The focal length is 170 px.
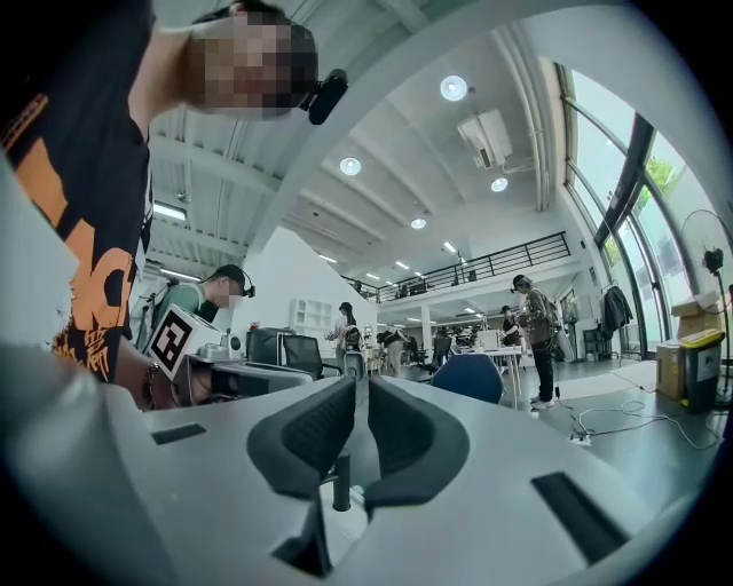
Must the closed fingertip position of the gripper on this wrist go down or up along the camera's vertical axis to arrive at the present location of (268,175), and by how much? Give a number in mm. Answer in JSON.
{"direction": "up", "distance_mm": 1367}

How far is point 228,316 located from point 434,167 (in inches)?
254.20

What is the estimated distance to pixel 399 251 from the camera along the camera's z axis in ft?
21.862

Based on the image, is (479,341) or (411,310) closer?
(479,341)

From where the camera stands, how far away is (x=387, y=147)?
12.111ft

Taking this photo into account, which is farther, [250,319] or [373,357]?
[373,357]

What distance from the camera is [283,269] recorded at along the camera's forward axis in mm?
3649

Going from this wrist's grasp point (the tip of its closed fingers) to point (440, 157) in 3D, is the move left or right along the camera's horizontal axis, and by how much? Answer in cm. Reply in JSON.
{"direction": "right", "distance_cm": 203.7}

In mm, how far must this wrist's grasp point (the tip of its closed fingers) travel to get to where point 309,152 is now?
1739

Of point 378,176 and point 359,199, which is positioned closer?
point 378,176

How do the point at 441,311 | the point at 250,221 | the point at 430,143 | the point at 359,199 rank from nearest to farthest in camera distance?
1. the point at 250,221
2. the point at 430,143
3. the point at 359,199
4. the point at 441,311

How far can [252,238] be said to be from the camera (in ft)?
9.003

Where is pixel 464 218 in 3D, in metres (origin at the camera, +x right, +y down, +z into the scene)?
(3.493, -2.541, 5.283)

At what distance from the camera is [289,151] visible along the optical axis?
1.349 meters

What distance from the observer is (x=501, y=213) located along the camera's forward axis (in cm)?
436.4

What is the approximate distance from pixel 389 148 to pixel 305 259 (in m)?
3.693

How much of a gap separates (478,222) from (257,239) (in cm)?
626.2

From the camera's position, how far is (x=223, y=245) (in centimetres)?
279.3

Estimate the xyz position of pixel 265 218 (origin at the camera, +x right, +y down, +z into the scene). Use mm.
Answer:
(-1329, -972, 2022)

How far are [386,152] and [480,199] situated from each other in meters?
3.533

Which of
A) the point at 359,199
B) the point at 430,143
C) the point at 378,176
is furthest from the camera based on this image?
the point at 359,199

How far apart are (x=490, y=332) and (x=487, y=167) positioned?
12.267 ft

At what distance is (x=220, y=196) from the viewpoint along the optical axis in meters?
1.791

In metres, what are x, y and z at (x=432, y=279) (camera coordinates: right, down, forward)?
(2.551, -0.403, 6.226)

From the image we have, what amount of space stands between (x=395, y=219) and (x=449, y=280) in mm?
3034

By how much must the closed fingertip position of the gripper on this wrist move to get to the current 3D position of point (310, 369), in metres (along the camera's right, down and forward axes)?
(-0.637, 0.894, 1.812)

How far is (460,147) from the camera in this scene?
10.815ft
